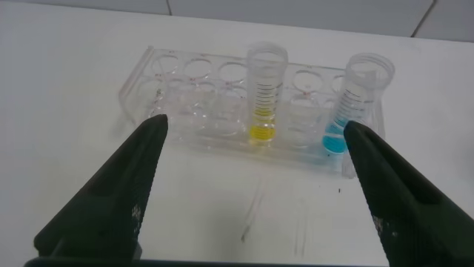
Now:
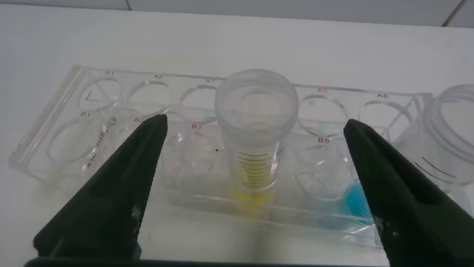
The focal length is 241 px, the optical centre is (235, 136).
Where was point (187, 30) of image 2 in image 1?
[216, 30]
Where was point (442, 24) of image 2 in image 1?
[410, 35]
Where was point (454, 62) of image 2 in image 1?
[415, 63]
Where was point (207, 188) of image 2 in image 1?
[227, 134]
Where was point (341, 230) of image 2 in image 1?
[318, 164]
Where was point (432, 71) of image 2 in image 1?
[398, 68]
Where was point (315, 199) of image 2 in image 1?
[302, 144]
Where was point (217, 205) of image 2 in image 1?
[234, 145]
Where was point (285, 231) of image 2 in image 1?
[280, 163]
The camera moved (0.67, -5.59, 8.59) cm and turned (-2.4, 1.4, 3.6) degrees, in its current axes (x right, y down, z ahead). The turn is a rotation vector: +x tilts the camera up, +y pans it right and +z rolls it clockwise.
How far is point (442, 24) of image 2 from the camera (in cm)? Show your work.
In image 1: (410, 35)
Lens distortion: small
With the camera's turn undone = (410, 35) rotated by (2.4, -1.4, -3.6) degrees = (397, 14)
Disparity in x = 397 − 442 = -45 px
Pixels from centre = 397 − 235 = 162 px
Depth = (focal length × move right − pixels from centre × move ahead) ÷ disparity = (241 × 0.67 − 162 × 8.59) ÷ (-45) = (161.47 − 1391.58) ÷ (-45) = -1230.11 ÷ (-45) = 27.3 cm
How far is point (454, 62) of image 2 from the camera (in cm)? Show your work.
In image 1: (415, 63)
Lens distortion: small
With the camera's turn undone = (415, 63) rotated by (2.4, -1.4, -3.6) degrees = (403, 42)
Disparity in x = 403 − 454 = -51 px
Pixels from centre = 403 − 235 = 168 px
Depth = (focal length × move right − pixels from centre × move ahead) ÷ disparity = (241 × 0.67 − 168 × 8.59) ÷ (-51) = (161.47 − 1443.12) ÷ (-51) = -1281.65 ÷ (-51) = 25.1 cm
